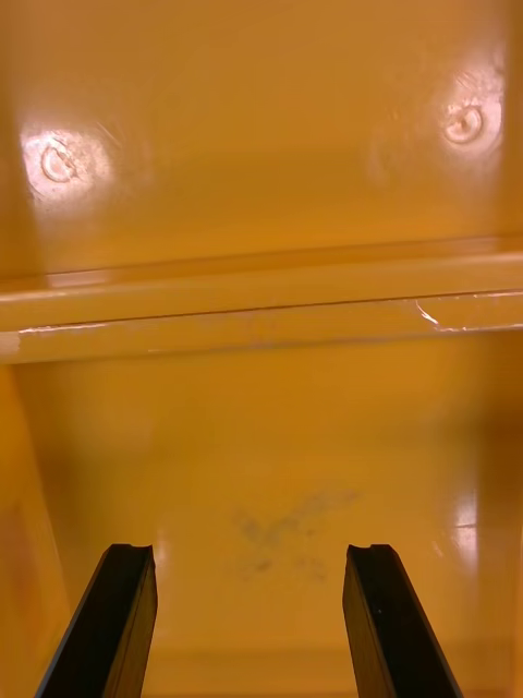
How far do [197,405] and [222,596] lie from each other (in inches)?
5.33

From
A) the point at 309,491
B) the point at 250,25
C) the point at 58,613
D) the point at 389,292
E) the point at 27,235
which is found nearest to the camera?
the point at 389,292

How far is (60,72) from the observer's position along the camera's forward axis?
21.5 centimetres

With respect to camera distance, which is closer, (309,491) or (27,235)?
(27,235)

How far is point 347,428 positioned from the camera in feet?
0.829

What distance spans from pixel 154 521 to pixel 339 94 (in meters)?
0.266

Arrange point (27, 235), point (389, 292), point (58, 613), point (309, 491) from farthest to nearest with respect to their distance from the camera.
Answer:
1. point (58, 613)
2. point (309, 491)
3. point (27, 235)
4. point (389, 292)

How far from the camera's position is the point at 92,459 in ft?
0.870

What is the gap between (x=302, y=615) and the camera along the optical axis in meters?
0.285

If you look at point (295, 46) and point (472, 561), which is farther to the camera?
point (472, 561)

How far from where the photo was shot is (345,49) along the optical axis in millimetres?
207

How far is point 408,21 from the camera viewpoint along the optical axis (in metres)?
0.203

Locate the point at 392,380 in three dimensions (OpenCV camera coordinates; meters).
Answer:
(0.080, 0.018, 0.245)

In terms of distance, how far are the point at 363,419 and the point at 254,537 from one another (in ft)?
0.338

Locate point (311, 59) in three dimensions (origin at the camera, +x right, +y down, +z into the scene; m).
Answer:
(0.029, -0.141, 0.208)

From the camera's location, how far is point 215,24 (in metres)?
0.206

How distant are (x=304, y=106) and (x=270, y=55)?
29 mm

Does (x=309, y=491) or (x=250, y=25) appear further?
(x=309, y=491)

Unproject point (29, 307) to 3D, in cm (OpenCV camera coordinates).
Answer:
(-9.2, -1.7, 17.8)

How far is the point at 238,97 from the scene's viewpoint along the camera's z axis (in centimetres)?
21.3

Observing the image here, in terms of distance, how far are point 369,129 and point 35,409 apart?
0.803 feet

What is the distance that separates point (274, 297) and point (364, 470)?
141 millimetres

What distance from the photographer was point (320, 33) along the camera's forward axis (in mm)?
205
